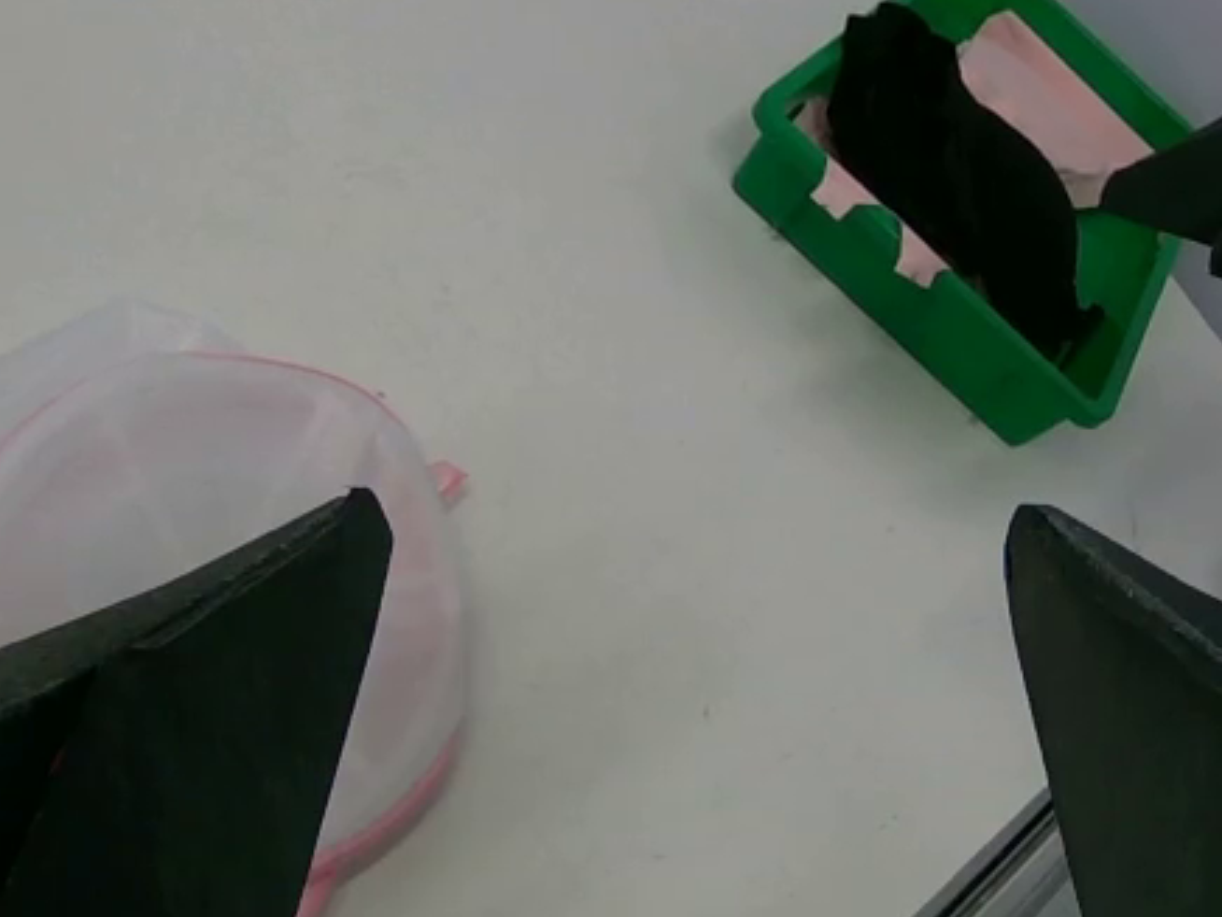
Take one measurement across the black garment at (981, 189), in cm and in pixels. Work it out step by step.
Actual span ≈ 19.8 cm
Endpoints: (842, 50), (1076, 284)
Span in pixels = √((1076 − 842)² + (284 − 50)²) = 331 px
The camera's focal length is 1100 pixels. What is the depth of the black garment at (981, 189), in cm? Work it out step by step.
Distance = focal length × actual span / span in pixels = 1100 × 19.8 / 331 = 65.8 cm
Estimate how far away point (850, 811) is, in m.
0.444
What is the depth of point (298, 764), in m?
0.121
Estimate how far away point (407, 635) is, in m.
0.357
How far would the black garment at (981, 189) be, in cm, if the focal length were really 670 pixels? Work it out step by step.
Distance = focal length × actual span / span in pixels = 670 × 19.8 / 331 = 40.1 cm
